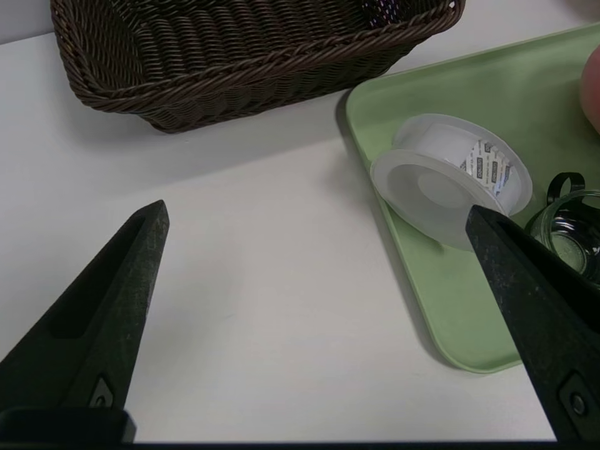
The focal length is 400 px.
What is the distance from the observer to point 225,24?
1.333 ft

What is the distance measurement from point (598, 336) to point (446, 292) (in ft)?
0.844

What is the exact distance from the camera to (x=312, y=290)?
0.325 meters

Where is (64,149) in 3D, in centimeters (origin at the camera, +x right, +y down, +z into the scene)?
(-22.2, -7.1, 37.0)

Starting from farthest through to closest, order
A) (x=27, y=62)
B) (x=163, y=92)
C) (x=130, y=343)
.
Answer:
(x=27, y=62)
(x=163, y=92)
(x=130, y=343)

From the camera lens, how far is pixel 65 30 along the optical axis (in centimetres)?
28.6

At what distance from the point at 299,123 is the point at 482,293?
0.710 feet

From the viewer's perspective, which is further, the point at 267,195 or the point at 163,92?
the point at 267,195

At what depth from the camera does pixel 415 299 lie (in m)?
0.324

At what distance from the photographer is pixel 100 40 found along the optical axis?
1.072ft

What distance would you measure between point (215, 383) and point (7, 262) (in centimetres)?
20.8

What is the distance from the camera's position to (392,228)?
0.332 m

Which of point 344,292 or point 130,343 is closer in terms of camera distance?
point 130,343

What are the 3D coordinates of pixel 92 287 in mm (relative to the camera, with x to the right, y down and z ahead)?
(-44, 13, 83)

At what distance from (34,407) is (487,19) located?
49.8 cm

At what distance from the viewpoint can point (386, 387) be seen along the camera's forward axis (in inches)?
11.83

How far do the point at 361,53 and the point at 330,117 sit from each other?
3.69 inches

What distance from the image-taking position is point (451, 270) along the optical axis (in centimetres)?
33.0

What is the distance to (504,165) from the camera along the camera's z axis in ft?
0.842

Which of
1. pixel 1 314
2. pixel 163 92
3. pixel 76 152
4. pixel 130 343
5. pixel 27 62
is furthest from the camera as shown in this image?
pixel 27 62

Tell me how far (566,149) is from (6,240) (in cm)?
50.5

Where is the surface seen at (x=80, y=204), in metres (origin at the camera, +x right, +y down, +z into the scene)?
(-0.196, -0.019, 0.351)

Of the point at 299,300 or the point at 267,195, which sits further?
the point at 267,195
